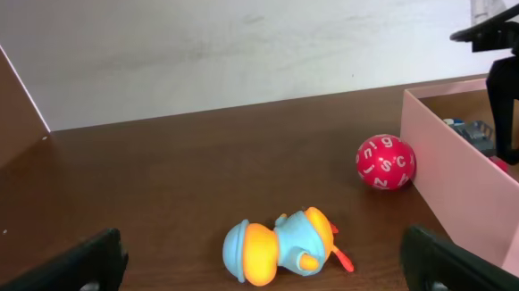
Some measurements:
**Tell me how much farther the gripper must advance to line up with the duck toy.**
4.4 in.

**Left or right of the gripper: the red numbered ball?**
Right.

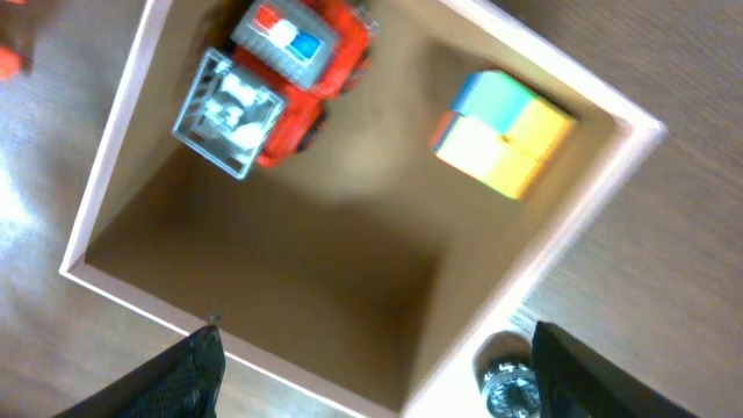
**Tell me how much farther the gripper must advance to line up with the multicoloured cube near (504, 128).**
4.6 in.

**Left or right of the gripper: the red toy truck near (253, 114)?**
Left.

